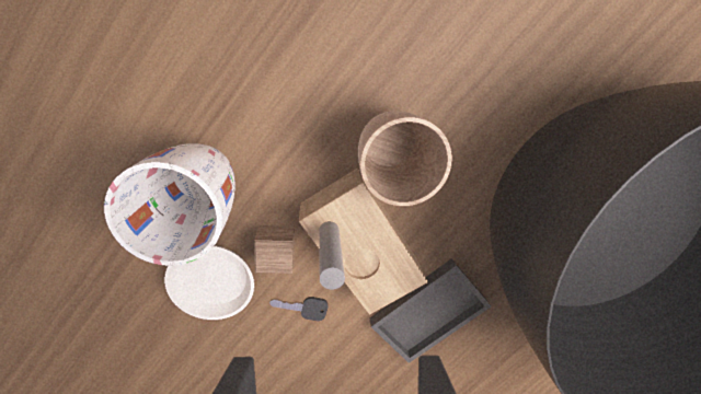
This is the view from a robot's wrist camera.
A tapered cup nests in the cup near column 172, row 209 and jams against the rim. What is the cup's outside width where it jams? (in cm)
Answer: 6.1 centimeters
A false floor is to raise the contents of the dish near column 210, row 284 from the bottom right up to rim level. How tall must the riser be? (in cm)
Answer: 1.1 centimeters
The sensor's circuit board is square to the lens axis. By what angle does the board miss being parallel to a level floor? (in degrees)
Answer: 22°
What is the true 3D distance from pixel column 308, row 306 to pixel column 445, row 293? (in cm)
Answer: 12.9 centimeters
